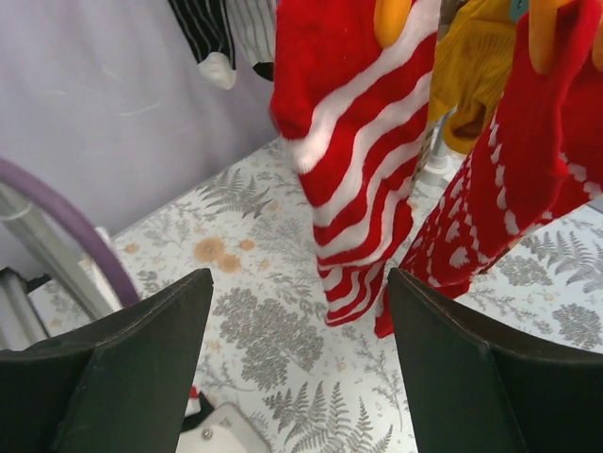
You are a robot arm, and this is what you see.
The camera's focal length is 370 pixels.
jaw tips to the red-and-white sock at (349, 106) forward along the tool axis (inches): 0.7
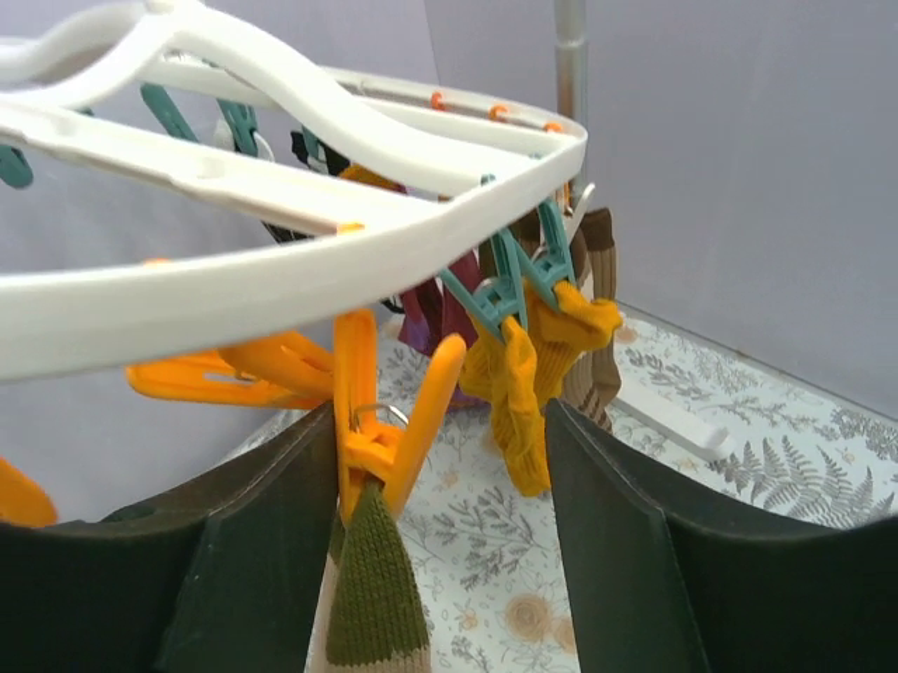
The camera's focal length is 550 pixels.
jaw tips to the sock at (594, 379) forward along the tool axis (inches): 7.7
